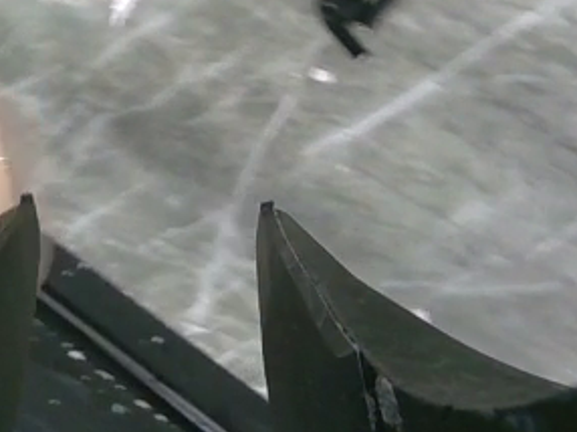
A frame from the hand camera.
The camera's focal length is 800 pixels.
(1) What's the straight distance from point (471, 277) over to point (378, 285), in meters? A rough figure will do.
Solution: 0.04 meters
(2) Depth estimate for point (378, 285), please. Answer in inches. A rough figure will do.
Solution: 13 inches
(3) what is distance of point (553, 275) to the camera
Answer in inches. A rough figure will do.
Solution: 13 inches
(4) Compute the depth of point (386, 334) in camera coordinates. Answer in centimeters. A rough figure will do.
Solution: 9 centimeters
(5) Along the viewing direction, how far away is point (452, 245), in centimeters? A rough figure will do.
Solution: 33 centimeters
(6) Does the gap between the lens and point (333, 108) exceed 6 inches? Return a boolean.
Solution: True
